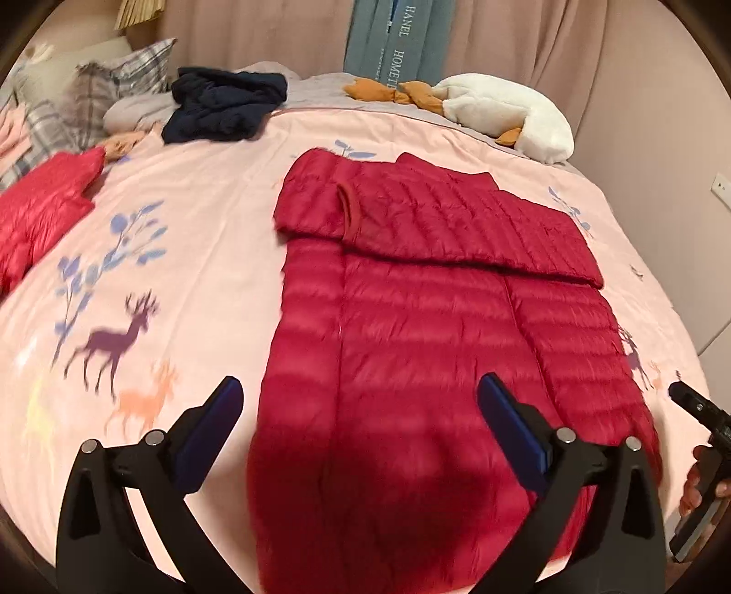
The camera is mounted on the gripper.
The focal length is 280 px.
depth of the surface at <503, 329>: 22.5 cm.
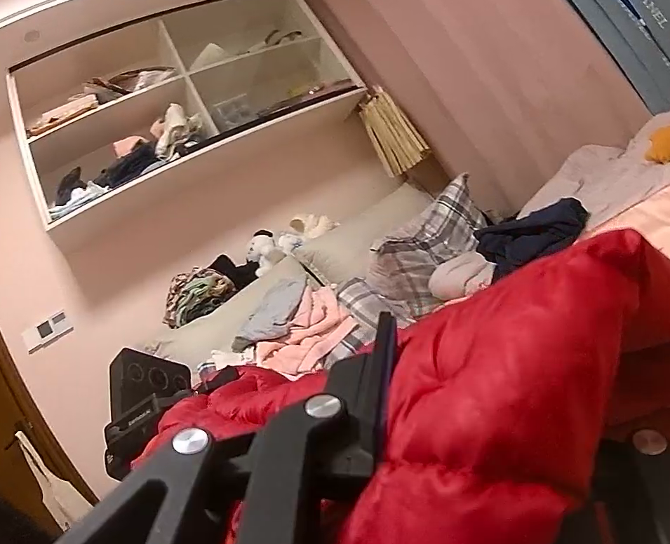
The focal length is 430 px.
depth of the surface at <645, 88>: 111.8 cm.
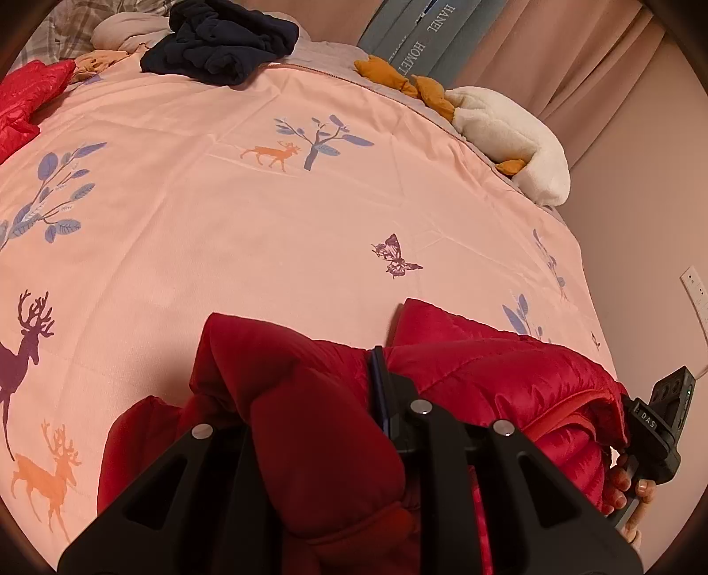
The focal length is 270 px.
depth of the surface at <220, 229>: 19.4 cm.
